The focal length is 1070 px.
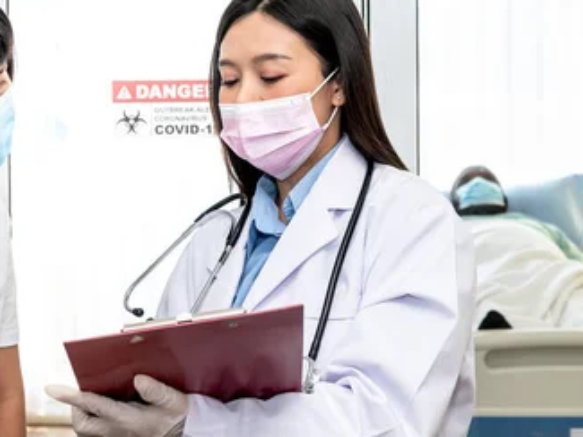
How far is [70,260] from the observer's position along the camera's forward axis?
2340 mm

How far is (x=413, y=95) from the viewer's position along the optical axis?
235 centimetres

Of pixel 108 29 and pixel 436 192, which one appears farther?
pixel 108 29

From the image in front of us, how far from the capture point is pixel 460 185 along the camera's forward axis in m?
2.40

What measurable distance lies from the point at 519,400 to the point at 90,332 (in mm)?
961

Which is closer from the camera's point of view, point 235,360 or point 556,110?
point 235,360

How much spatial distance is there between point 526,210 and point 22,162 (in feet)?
3.69

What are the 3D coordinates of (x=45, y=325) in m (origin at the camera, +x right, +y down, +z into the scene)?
(-0.53, 0.23, 2.32)

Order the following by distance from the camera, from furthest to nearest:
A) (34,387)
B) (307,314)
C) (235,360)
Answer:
(34,387), (307,314), (235,360)

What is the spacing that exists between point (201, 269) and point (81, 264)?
891 millimetres

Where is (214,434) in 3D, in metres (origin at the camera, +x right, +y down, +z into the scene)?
(-0.09, 0.24, 1.19)

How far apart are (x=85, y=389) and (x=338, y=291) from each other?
34cm

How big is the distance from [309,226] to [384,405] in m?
0.27

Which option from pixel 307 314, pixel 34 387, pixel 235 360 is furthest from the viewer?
pixel 34 387

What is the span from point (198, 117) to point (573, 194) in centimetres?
86

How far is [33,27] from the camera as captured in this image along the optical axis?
2315 millimetres

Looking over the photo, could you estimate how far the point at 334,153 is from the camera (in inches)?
56.2

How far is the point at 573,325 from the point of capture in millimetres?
2407

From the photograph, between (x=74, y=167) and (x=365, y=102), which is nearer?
(x=365, y=102)

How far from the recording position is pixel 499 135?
7.88 ft

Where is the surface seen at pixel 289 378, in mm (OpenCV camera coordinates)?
(-2, 174, 1171)

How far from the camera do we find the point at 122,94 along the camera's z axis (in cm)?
233

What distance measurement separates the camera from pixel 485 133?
240cm
